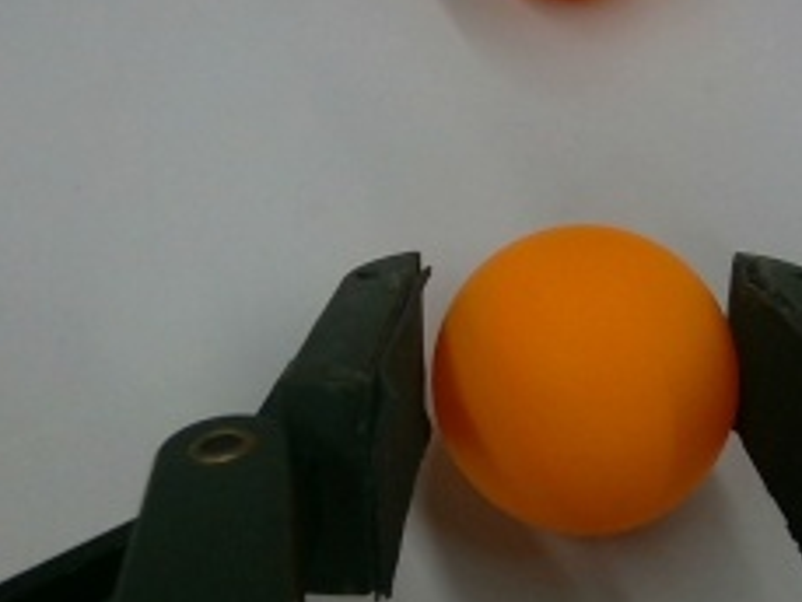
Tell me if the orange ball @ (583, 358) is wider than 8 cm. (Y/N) N
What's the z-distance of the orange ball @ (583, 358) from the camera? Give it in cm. 7.8 cm
